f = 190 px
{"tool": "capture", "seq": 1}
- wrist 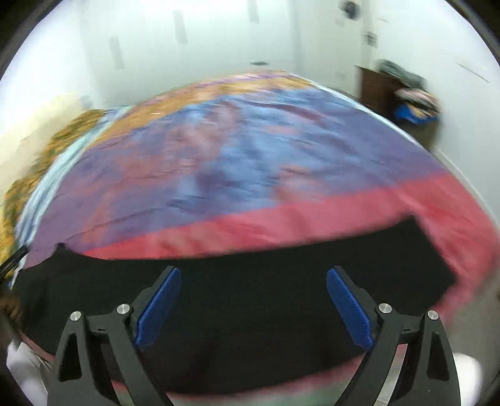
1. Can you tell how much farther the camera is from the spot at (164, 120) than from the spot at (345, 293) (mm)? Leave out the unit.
567
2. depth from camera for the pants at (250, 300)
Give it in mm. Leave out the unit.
181
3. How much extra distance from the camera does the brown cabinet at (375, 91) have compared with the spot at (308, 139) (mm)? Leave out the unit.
783
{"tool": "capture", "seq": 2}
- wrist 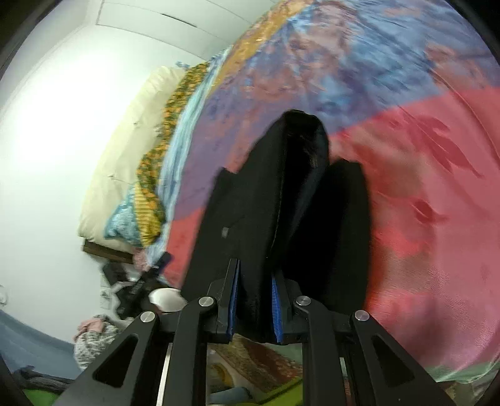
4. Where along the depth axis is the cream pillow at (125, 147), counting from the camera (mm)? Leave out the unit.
1034
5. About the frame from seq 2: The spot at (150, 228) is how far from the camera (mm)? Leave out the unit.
810
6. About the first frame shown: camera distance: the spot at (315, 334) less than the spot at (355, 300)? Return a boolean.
False
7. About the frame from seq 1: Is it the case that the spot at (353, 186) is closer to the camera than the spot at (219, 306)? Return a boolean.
False
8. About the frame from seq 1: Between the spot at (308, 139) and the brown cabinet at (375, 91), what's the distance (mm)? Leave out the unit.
1544
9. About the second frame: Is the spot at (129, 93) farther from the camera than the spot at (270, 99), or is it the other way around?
spot at (129, 93)
